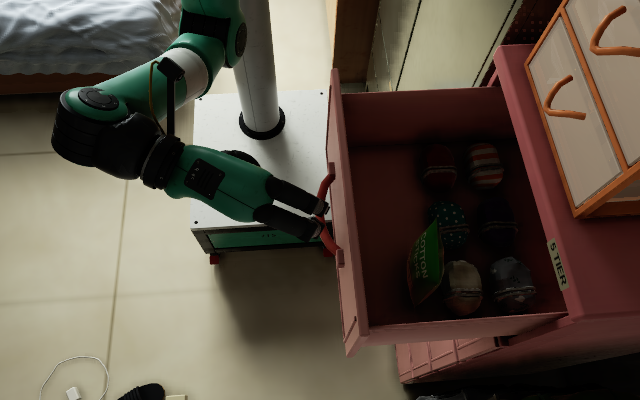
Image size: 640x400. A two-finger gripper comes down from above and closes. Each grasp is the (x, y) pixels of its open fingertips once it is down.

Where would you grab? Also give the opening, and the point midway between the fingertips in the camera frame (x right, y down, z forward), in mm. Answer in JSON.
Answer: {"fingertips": [[456, 165], [507, 172]], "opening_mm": 89, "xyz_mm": [284, -54, 825]}

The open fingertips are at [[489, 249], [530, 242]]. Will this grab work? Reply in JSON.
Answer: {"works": false, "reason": "slips"}

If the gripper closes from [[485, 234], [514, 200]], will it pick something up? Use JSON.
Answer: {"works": false, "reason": "finger_hits_object"}

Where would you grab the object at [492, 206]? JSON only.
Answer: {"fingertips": [[470, 227], [517, 220]]}

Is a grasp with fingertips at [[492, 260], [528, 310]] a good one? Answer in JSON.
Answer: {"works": true}

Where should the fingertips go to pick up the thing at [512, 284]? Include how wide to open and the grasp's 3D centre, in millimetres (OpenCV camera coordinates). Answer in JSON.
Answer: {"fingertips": [[482, 285], [536, 284]], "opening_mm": 86, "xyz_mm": [297, 134, 739]}

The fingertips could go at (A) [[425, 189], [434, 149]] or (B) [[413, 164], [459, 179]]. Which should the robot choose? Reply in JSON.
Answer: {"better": "B", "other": "blocked"}

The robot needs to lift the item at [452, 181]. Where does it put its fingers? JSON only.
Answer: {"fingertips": [[413, 171], [457, 170]]}

